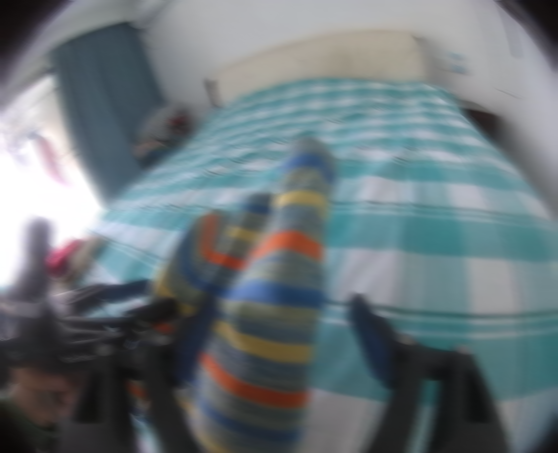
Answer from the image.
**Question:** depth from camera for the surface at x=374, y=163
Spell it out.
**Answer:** Thirty-nine centimetres

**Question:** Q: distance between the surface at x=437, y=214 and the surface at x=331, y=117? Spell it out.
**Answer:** Seventy-five centimetres

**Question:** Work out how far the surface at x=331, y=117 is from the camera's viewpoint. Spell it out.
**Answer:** Eighty-one centimetres

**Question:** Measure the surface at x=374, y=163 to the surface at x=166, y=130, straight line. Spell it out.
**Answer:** Two hundred seven centimetres

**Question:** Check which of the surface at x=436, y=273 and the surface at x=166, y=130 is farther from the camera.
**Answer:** The surface at x=166, y=130

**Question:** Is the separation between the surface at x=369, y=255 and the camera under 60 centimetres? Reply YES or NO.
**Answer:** YES

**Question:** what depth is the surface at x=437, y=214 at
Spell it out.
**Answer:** Twenty-four centimetres

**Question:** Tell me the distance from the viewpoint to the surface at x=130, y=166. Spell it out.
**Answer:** One hundred fifty-five centimetres

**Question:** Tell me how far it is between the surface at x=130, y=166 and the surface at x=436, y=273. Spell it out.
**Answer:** Two hundred twenty centimetres

